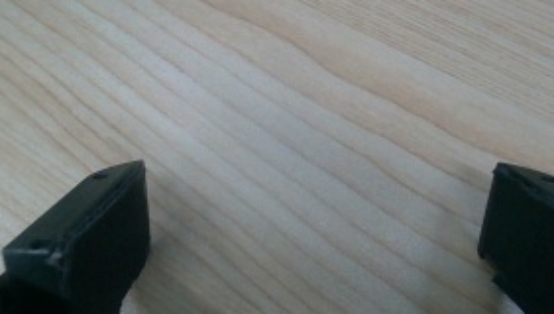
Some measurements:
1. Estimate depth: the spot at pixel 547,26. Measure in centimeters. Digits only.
15.3
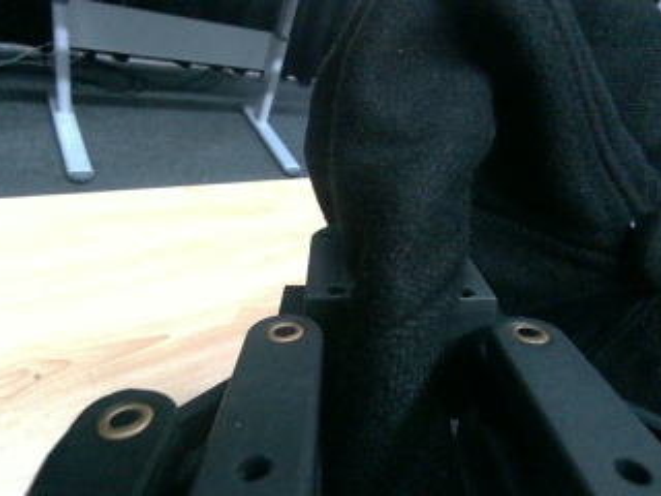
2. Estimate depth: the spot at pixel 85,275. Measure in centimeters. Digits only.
38.6
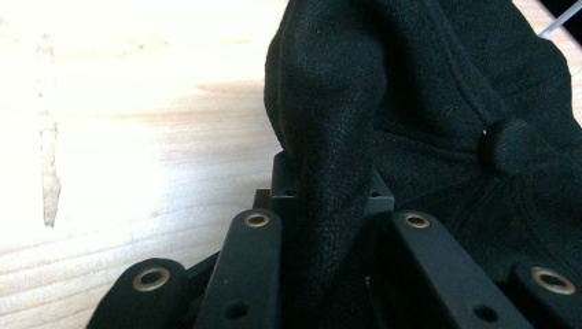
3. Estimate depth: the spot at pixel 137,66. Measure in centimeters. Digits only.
22.8
